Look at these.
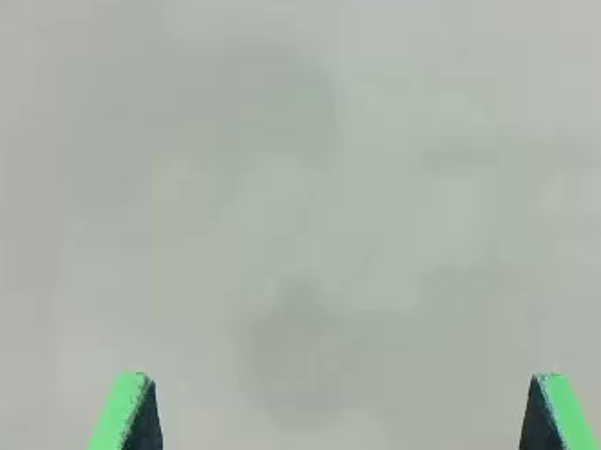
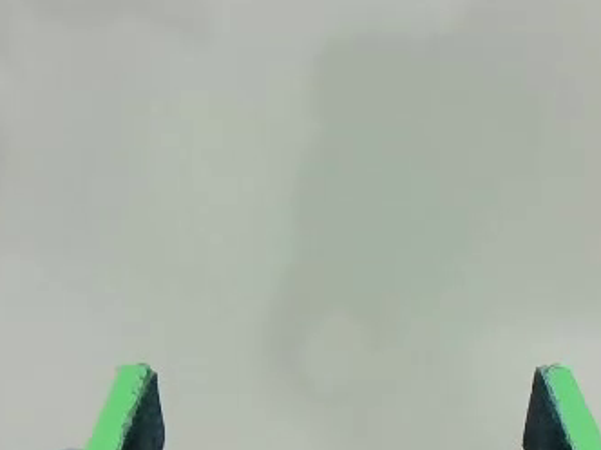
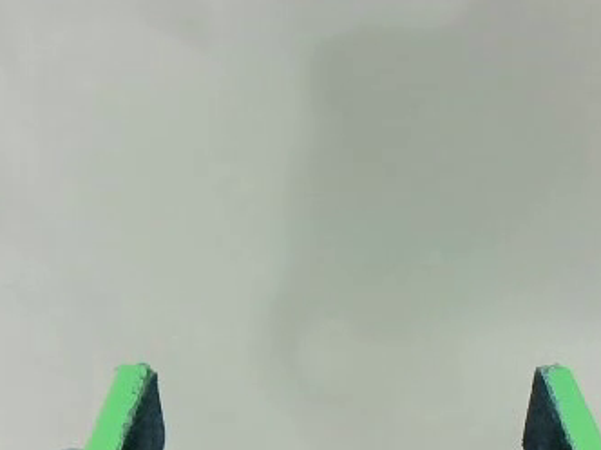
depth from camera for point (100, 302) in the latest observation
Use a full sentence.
By my estimate, point (100, 302) in the latest observation is 320 mm from the camera.
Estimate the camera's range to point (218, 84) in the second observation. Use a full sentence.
Point (218, 84) in the second observation lies at roughly 298 mm from the camera.
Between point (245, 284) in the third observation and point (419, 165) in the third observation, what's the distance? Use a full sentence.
The estimated distance from point (419, 165) in the third observation to point (245, 284) in the third observation is 103 mm.
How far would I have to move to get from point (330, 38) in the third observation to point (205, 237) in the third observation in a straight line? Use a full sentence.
From point (330, 38) in the third observation to point (205, 237) in the third observation it is 112 mm.
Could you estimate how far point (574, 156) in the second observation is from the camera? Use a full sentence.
By my estimate, point (574, 156) in the second observation is 313 mm from the camera.
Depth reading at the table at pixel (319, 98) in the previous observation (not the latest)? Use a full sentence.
Seen from the camera, the table at pixel (319, 98) in the previous observation (not the latest) lies at a depth of 302 mm.
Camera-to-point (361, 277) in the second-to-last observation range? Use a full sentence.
By my estimate, point (361, 277) in the second-to-last observation is 322 mm from the camera.
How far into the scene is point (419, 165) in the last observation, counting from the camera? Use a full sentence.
The distance from the camera to point (419, 165) in the last observation comes out to 311 mm.
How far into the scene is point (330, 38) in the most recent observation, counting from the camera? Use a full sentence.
Point (330, 38) in the most recent observation appears at a camera distance of 295 mm.
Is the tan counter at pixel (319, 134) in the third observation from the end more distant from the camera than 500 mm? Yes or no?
No.
